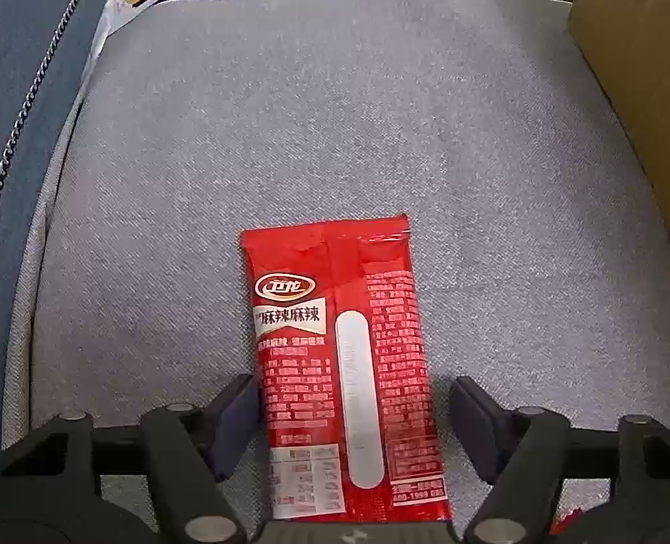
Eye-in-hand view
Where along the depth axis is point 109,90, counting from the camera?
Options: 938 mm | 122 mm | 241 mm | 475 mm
241 mm
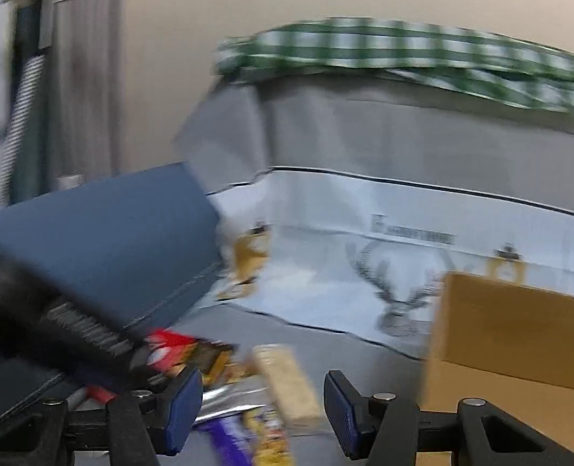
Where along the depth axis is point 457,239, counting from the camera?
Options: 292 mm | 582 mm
582 mm
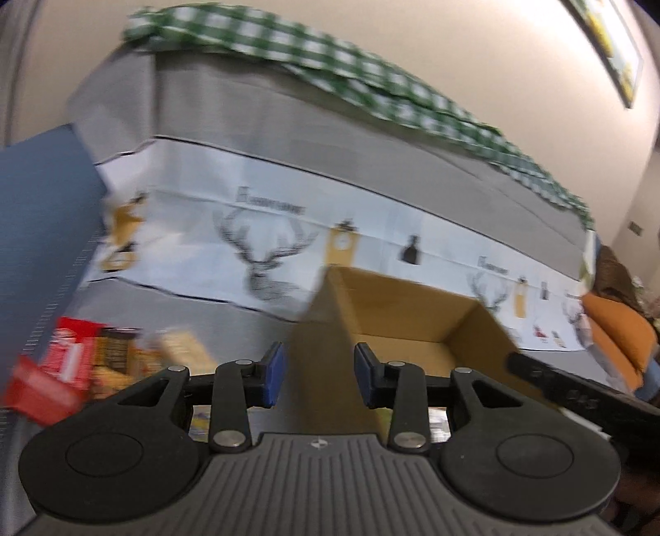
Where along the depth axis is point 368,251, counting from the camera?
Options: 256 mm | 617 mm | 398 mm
617 mm
